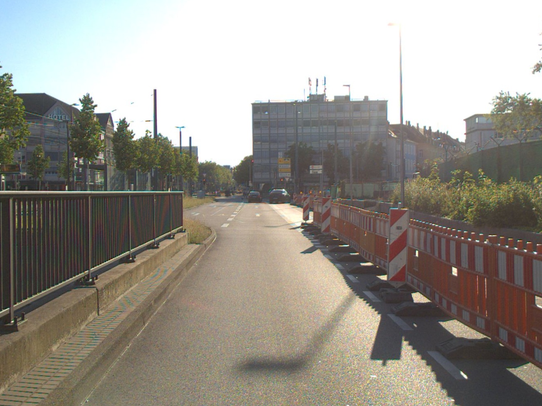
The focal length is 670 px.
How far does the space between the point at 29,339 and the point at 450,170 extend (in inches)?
1221

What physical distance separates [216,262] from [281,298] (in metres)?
4.82

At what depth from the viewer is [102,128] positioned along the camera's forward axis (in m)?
32.7

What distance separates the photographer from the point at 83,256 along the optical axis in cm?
736

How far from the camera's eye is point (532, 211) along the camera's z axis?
45.9 feet

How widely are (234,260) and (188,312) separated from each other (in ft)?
21.2

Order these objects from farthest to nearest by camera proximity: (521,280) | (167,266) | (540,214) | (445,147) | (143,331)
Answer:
(445,147)
(540,214)
(167,266)
(143,331)
(521,280)

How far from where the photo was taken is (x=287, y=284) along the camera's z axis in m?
11.1

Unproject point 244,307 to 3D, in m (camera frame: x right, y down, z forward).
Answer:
(-0.35, 1.33, 8.96)

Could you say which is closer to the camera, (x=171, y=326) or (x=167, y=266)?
(x=171, y=326)

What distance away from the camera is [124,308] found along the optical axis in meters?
7.79

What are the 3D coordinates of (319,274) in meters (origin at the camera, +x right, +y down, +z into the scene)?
(0.90, 1.27, 12.33)

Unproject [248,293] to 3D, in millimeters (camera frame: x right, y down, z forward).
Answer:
(-339, 1315, 10233)

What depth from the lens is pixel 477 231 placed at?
52.0ft

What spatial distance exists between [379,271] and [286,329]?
5672 millimetres

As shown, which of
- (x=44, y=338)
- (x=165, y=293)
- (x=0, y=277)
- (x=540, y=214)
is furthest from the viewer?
(x=540, y=214)

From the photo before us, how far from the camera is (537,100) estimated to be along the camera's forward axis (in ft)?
228

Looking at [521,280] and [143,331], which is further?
[143,331]

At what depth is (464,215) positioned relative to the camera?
17.7 metres

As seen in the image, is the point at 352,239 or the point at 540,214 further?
the point at 352,239

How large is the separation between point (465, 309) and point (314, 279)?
4649 millimetres

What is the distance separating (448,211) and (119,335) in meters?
15.3

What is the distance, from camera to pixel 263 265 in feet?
45.1
